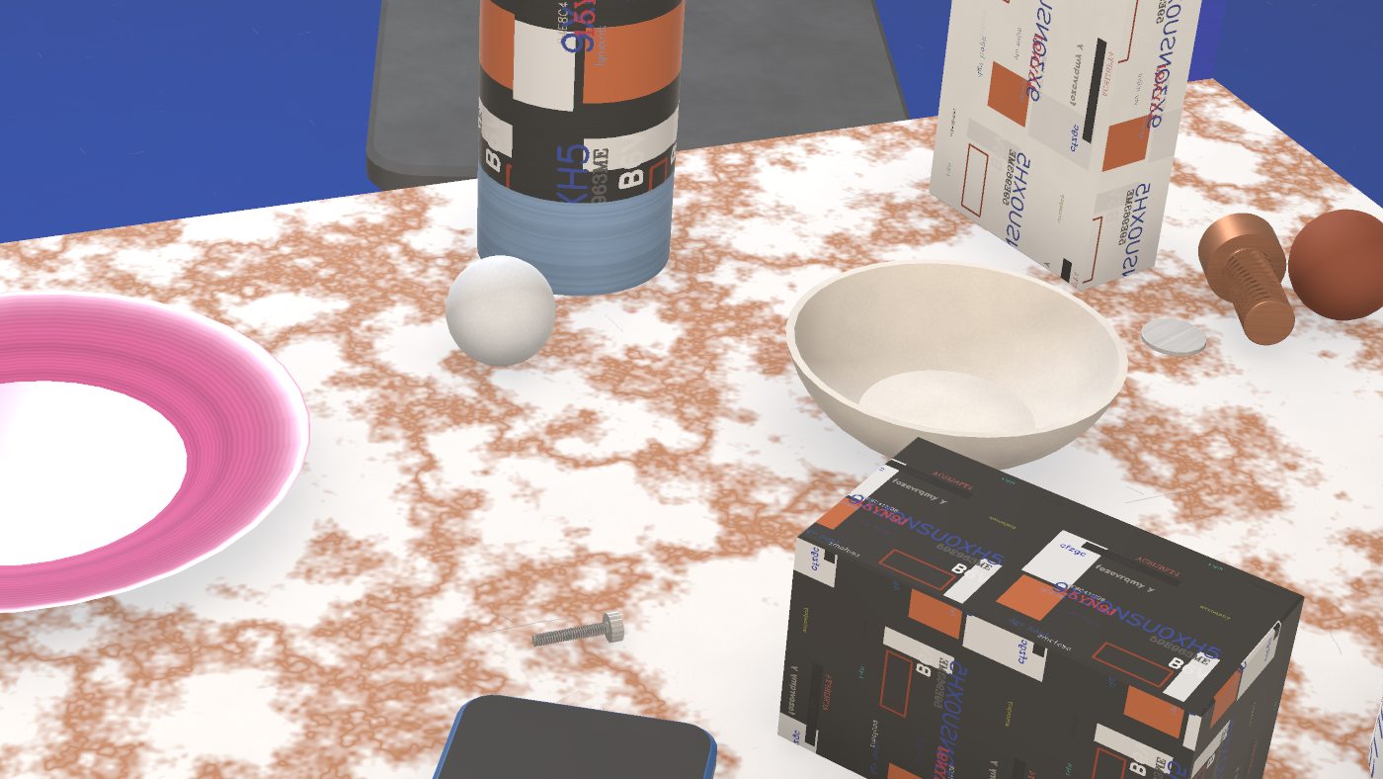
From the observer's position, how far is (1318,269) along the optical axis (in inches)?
37.53

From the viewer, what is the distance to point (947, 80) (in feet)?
3.332

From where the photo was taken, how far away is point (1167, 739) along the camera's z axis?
2.160 ft

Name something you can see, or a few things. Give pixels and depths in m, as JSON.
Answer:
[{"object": "ball", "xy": [500, 310], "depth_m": 0.886}, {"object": "bolt", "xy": [1249, 275], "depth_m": 0.953}]

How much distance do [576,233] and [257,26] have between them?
2.372 metres

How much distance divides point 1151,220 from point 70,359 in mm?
416

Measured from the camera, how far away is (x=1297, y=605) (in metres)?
0.692

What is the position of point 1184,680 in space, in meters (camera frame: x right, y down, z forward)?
(0.130, 0.076, 0.660)

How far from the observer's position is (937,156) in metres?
1.034

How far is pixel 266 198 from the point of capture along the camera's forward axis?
2833 mm

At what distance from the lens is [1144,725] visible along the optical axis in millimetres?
661

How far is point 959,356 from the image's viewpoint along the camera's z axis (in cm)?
92.2

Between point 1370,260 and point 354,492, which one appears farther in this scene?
point 1370,260

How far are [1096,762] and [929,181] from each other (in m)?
0.424

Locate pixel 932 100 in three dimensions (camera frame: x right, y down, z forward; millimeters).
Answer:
(302, -363, 3151)

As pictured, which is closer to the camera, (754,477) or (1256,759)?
(1256,759)

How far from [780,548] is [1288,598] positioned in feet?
0.623
